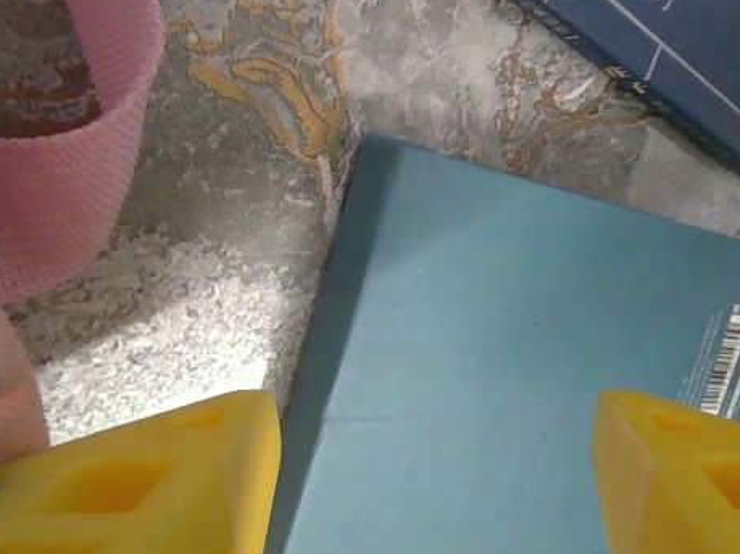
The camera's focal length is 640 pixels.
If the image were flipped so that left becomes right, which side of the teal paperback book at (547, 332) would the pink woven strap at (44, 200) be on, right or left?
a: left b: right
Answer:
b
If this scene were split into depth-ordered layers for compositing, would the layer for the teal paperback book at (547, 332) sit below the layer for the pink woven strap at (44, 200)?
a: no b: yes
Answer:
b
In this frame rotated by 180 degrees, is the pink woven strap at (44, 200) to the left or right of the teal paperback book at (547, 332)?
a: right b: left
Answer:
a
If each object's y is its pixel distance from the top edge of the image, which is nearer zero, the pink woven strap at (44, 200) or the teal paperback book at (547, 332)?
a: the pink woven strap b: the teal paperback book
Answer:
a
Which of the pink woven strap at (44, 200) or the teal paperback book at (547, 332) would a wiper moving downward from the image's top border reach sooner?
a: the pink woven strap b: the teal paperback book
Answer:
a
